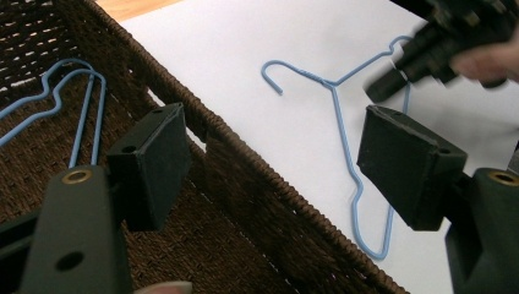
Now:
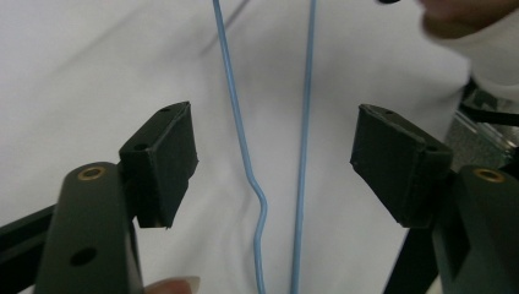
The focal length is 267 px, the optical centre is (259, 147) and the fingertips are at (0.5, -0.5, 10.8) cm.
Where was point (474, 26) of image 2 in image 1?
[514, 80]
